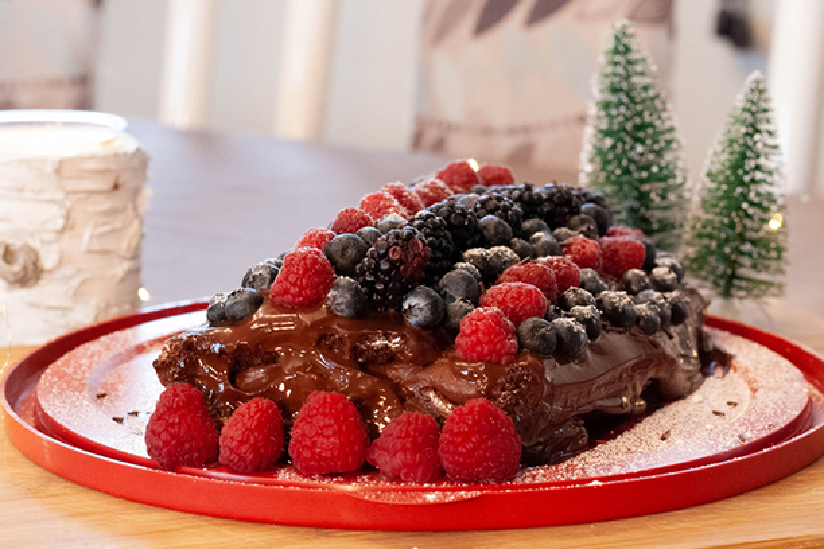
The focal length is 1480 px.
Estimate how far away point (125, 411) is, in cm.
45.3
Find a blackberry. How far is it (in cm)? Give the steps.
Location: (393, 267)
Opposite edges: (370, 302), (416, 230)
Size in pixels = √((416 − 370)² + (302 − 230)²) = 85 px
Actual size ≈ 2.5 cm
Distance = focal length × actual size / size in pixels = 1480 × 2.5 / 85 = 43.5 cm
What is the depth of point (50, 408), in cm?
44.5
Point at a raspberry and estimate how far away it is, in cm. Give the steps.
Location: (181, 429)
Opposite edges: (179, 384), (182, 464)
Size in pixels = √((182 − 179)² + (464 − 384)²) = 80 px
Actual size ≈ 2.2 cm
Distance = focal length × actual size / size in pixels = 1480 × 2.2 / 80 = 40.7 cm
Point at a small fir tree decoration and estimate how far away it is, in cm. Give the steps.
Location: (634, 144)
Opposite edges: (615, 23), (659, 246)
Size in pixels = √((659 − 615)² + (246 − 23)²) = 227 px
Actual size ≈ 10.1 cm
Distance = focal length × actual size / size in pixels = 1480 × 10.1 / 227 = 65.9 cm
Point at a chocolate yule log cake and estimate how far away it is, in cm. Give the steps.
Location: (450, 327)
Opposite edges: (155, 363), (700, 299)
Size in pixels = √((700 − 155)² + (363 − 299)²) = 549 px
Actual size ≈ 16.1 cm
Distance = focal length × actual size / size in pixels = 1480 × 16.1 / 549 = 43.4 cm
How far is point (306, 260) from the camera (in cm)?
42.8
